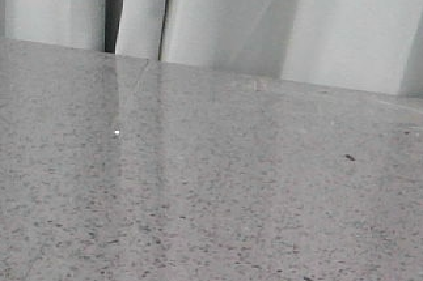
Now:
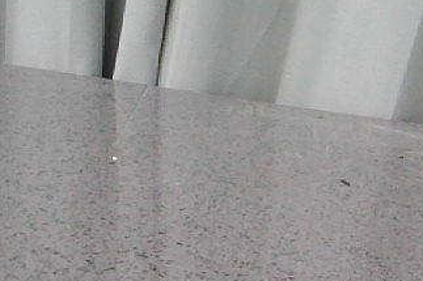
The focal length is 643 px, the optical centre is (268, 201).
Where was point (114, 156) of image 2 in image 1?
[117, 130]
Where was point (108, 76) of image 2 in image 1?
[110, 51]
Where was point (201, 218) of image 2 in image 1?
[204, 192]
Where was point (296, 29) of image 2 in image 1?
[300, 3]
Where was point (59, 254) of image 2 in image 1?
[62, 227]
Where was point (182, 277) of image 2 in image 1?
[186, 250]
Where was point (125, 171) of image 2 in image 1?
[127, 145]
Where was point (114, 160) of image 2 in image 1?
[117, 133]
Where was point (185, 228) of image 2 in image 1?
[188, 201]
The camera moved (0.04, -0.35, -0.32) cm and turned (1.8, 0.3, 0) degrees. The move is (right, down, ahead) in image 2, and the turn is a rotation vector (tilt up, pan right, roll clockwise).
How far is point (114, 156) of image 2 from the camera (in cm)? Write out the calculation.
In image 1: (117, 130)
Lens distortion: small
Without the rotation = (117, 130) rotated by (-1.8, -0.3, 0) degrees = (114, 150)
Parallax in y = 150 - 156 = -6 px, too small to triangulate
Depth by eye ≈ 43.9 cm
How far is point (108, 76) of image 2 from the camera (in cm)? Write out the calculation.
In image 1: (110, 51)
Lens distortion: small
Without the rotation = (110, 51) rotated by (-1.8, -0.3, 0) degrees = (108, 72)
Parallax in y = 72 - 76 = -4 px, too small to triangulate
Depth by eye ≈ 63.0 cm
